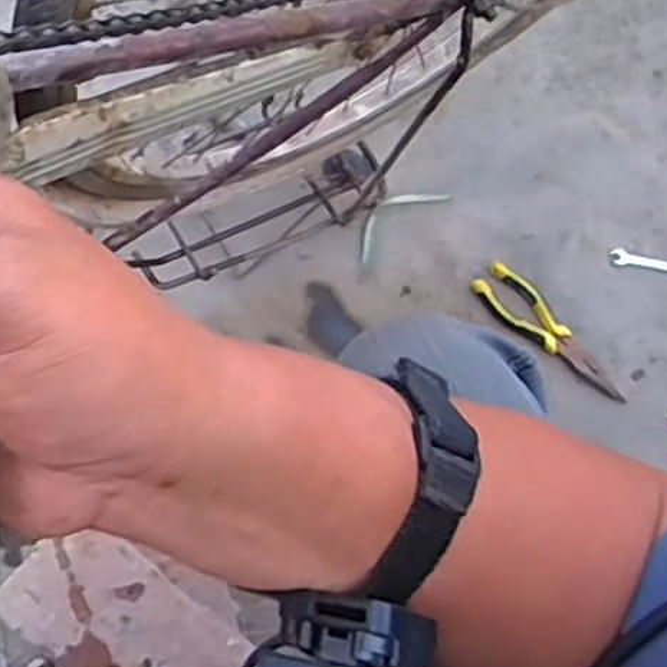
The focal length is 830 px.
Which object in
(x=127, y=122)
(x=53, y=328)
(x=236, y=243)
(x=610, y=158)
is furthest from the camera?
(x=610, y=158)

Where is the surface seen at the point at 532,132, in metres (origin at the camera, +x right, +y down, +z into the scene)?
(0.234, -0.245, 1.028)

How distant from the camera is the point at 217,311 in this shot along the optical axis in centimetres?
95.3

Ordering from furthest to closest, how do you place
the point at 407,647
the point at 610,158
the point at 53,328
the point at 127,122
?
the point at 610,158, the point at 127,122, the point at 407,647, the point at 53,328

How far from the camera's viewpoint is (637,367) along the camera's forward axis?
97.4 centimetres

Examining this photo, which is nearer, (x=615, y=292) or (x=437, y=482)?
(x=437, y=482)

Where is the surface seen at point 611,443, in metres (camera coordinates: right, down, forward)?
(0.278, 0.104, 0.950)

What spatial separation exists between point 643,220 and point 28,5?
0.814 m

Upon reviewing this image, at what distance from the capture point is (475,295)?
3.196ft

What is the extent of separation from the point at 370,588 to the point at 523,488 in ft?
0.216

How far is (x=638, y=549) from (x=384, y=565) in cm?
9.5

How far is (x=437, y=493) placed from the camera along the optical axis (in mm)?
263

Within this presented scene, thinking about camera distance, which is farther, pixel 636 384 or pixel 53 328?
pixel 636 384

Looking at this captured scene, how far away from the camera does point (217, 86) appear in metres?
0.483

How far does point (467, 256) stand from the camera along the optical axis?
98.6 cm

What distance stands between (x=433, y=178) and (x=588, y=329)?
23.5 cm

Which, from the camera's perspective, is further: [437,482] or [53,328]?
[437,482]

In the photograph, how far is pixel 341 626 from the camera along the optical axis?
0.833 feet

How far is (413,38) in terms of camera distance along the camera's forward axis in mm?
600

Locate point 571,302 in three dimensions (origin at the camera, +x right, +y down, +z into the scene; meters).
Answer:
(0.256, -0.042, 0.986)

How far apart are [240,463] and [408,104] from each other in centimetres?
76.6

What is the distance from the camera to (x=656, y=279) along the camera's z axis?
986mm

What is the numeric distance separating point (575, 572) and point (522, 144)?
803mm
